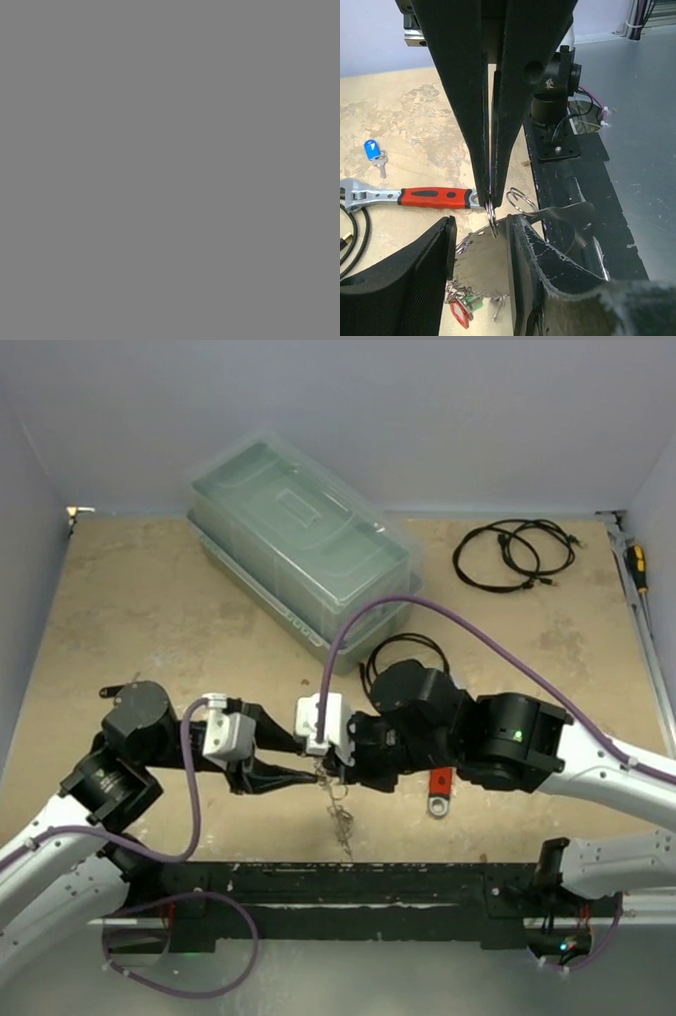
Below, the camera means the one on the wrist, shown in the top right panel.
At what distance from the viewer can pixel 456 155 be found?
52.0 centimetres

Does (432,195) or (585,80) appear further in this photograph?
(585,80)

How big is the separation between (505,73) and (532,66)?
0.010 m

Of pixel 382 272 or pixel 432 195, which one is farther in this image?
pixel 432 195

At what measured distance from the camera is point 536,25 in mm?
95

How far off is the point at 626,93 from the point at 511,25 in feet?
1.829

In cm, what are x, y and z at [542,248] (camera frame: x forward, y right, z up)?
(10.1, 1.1, -2.7)

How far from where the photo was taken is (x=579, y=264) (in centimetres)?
38.4

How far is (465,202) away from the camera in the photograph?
44.0 centimetres

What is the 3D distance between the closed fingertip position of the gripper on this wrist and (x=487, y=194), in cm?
1.3

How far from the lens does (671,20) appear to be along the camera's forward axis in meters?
0.770

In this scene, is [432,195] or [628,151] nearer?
[432,195]

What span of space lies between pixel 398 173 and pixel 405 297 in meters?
0.454

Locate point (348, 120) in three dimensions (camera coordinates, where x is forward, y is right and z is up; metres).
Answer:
(0.599, -0.325, 0.096)

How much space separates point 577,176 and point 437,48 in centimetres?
39.6

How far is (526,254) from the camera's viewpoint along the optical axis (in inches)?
3.86

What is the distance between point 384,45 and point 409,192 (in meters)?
0.447

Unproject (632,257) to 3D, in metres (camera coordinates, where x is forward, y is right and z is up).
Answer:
(0.383, 0.156, -0.112)

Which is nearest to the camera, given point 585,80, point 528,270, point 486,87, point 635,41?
point 528,270

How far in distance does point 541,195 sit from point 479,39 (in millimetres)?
373

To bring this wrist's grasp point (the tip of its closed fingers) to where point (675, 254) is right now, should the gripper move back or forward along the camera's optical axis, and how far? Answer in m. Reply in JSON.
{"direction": "forward", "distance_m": 0.235}

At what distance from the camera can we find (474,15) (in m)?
0.090

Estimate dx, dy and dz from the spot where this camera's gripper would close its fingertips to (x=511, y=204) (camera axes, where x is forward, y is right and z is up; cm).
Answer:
(29.4, 1.8, -2.8)

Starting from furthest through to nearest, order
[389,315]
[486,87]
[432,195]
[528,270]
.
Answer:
[432,195], [486,87], [528,270], [389,315]

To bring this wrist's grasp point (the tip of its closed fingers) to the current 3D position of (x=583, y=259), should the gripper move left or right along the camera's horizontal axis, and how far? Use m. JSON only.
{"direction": "right", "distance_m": 0.108}

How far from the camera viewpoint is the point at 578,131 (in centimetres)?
53.4

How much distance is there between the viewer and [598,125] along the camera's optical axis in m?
0.540
